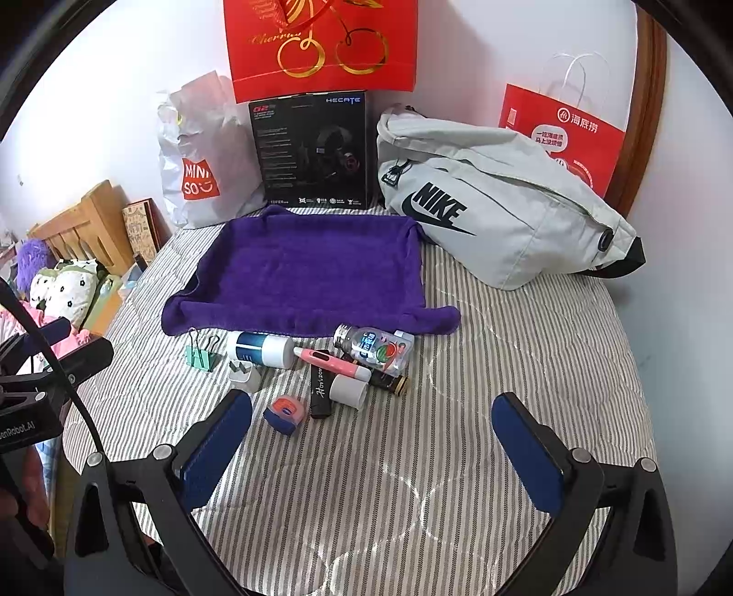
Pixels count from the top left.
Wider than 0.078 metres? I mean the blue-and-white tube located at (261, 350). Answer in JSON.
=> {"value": false}
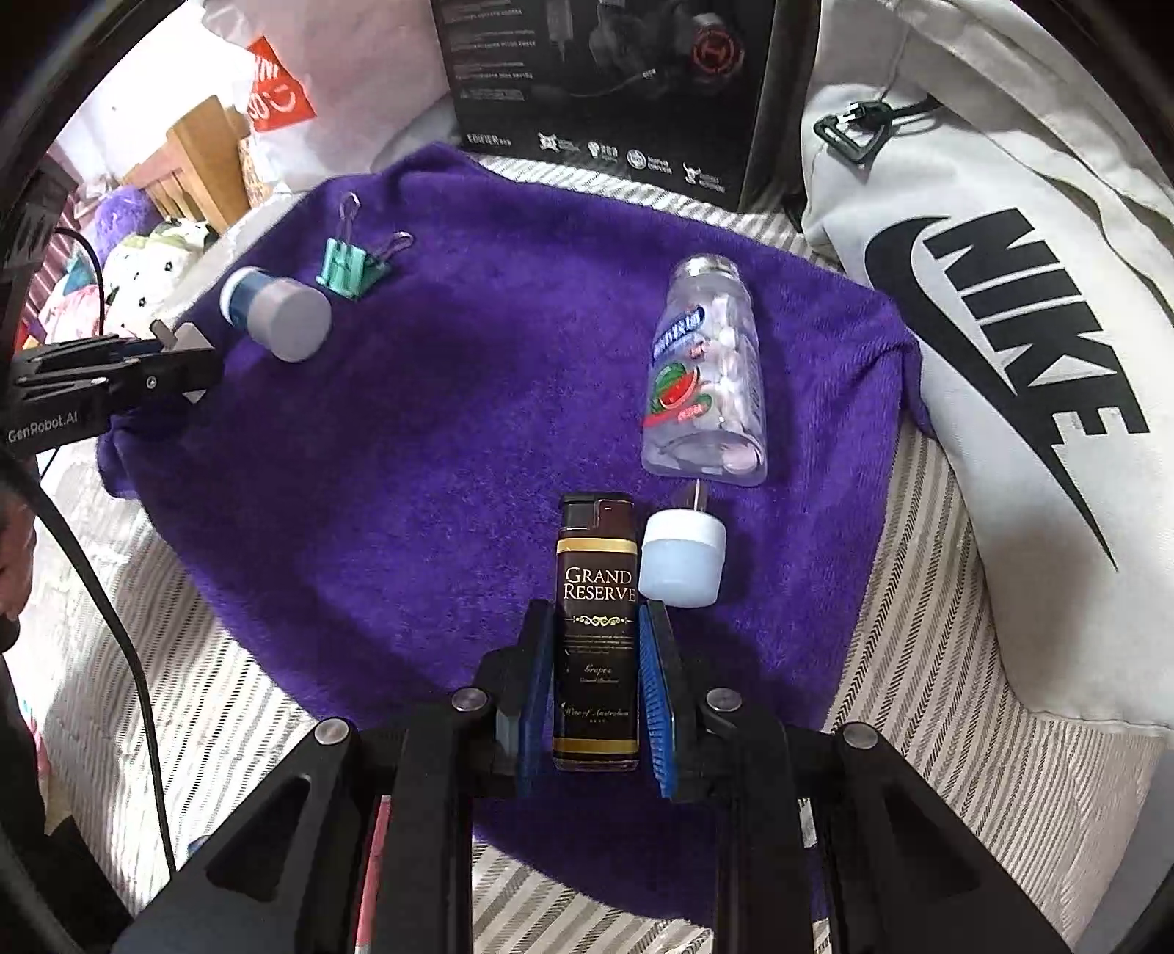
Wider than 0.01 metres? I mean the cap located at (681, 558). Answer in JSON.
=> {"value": true}
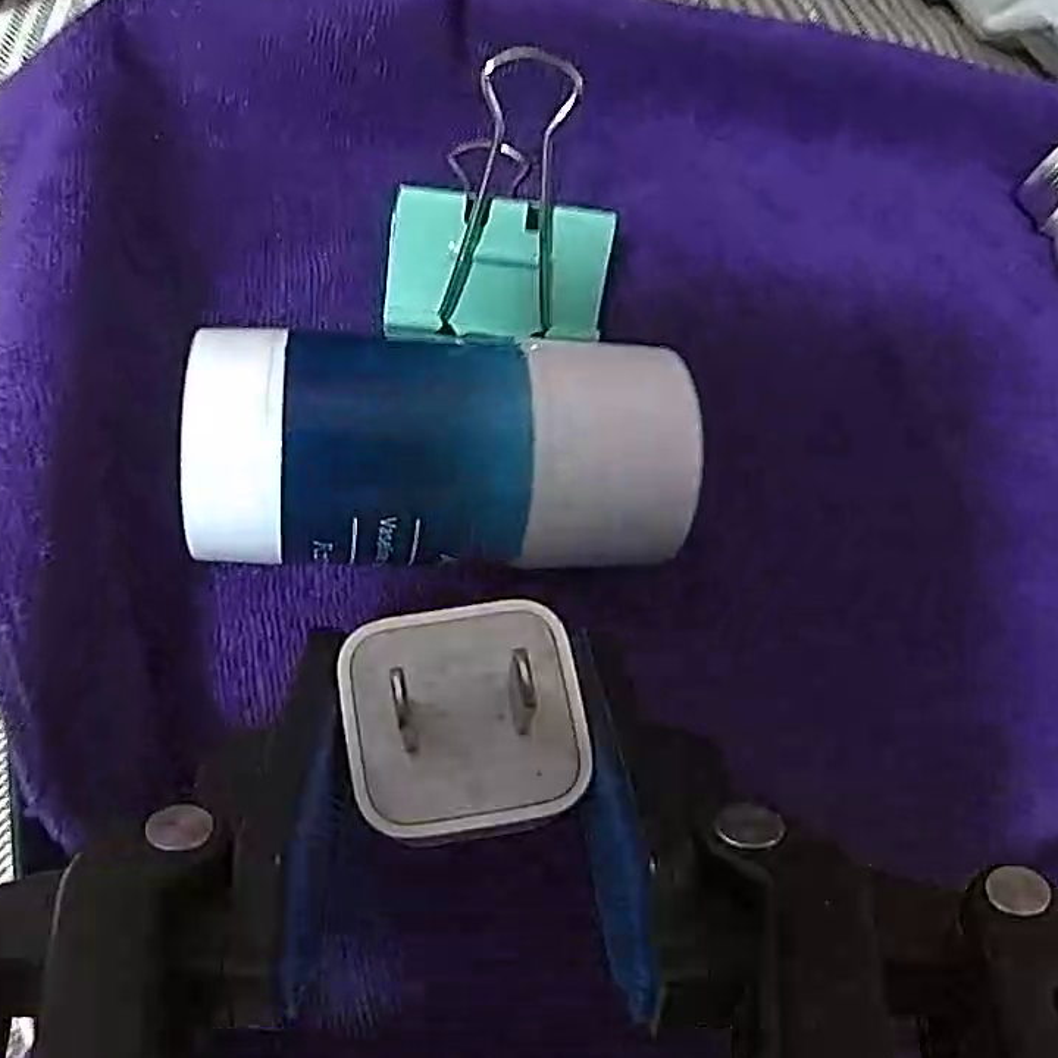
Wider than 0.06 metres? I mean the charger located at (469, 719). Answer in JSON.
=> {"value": false}
